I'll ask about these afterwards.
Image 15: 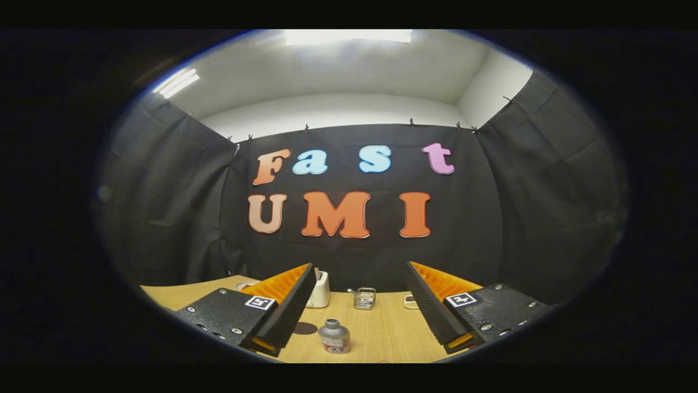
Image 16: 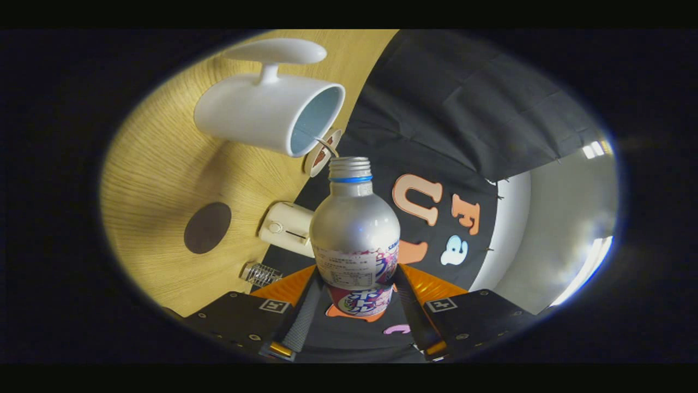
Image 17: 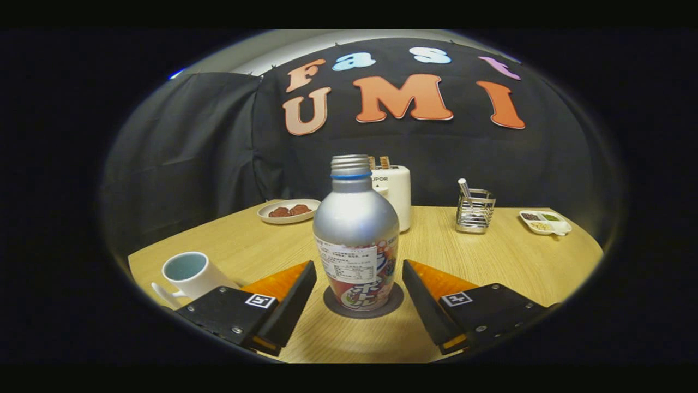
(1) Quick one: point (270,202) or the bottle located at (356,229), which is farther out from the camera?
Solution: Point (270,202)
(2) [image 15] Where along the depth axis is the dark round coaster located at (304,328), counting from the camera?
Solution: 47 cm
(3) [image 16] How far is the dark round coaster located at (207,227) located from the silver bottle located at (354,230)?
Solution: 24 cm
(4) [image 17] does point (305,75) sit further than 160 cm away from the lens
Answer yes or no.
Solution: No
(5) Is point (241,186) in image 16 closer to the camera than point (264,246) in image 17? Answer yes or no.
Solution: Yes
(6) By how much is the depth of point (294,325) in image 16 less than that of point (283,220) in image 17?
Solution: 42 cm
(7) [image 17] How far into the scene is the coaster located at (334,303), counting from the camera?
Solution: 19 cm
